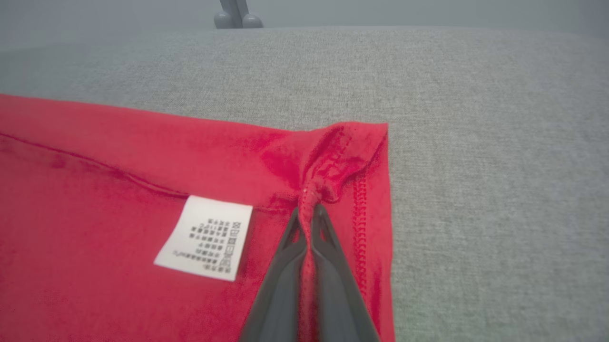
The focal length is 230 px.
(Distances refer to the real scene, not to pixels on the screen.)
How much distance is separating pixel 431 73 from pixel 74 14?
74.5 centimetres

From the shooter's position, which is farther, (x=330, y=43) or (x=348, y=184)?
(x=330, y=43)

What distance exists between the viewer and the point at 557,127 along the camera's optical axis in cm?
12.4

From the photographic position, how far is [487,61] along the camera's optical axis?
0.518 ft

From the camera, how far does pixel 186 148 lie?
0.386 ft

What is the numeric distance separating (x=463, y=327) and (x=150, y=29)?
708 millimetres

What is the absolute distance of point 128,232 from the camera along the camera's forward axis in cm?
10.3

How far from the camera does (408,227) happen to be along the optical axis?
0.100 metres

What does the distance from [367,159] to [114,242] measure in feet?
0.389

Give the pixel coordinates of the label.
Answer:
(204, 238)

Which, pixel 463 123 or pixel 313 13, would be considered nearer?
pixel 463 123

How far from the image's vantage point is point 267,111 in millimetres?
141

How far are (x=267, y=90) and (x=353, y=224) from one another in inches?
4.17

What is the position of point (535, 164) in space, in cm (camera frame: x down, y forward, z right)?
(-1.3, 11.3, 11.6)

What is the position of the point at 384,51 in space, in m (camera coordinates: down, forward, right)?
(-0.104, 0.171, 0.059)

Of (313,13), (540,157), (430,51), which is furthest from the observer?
(313,13)

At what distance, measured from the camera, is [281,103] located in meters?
0.144

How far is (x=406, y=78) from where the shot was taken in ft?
0.494
